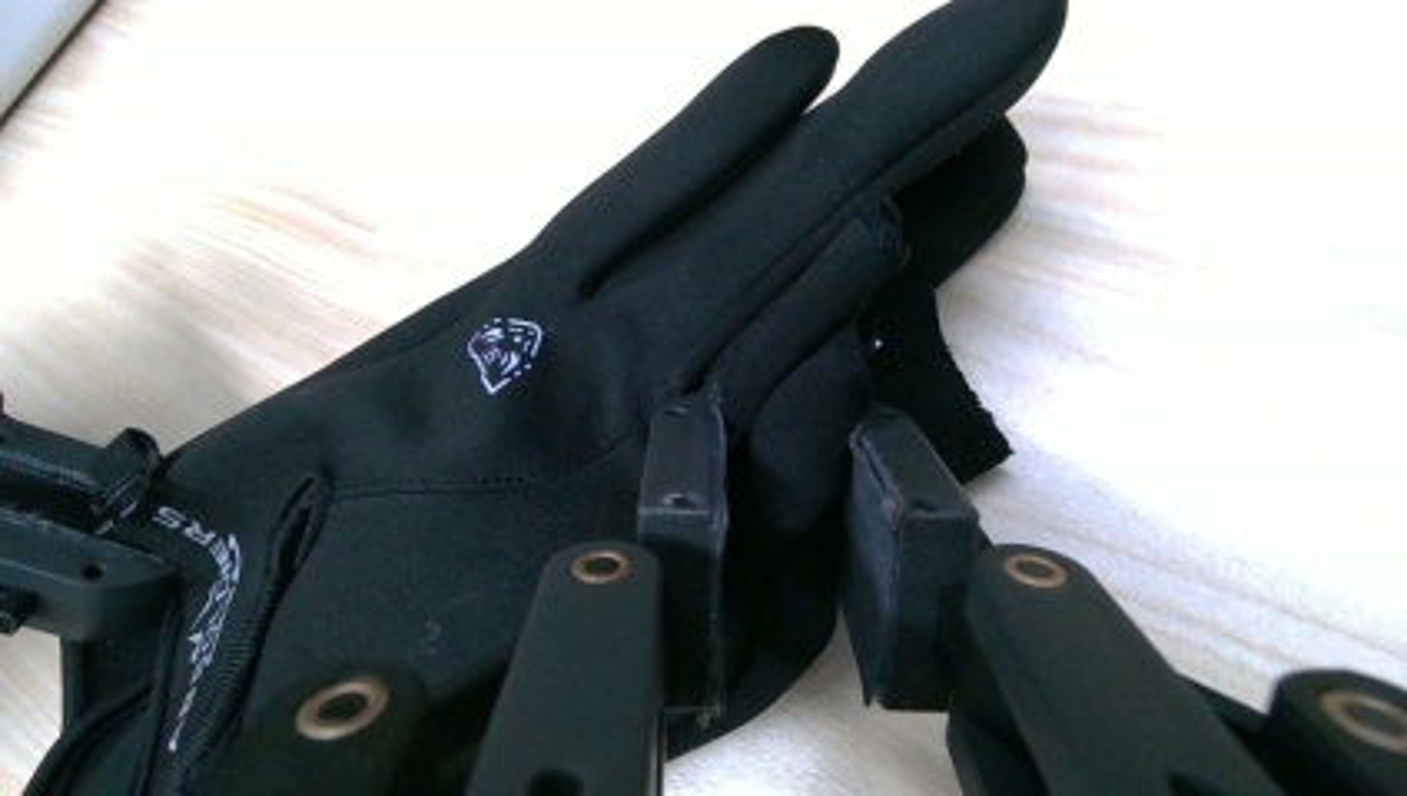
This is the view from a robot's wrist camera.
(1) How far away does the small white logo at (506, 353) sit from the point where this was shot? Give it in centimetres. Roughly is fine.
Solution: 12 centimetres
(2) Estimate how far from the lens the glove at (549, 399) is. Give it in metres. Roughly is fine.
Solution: 0.11 metres
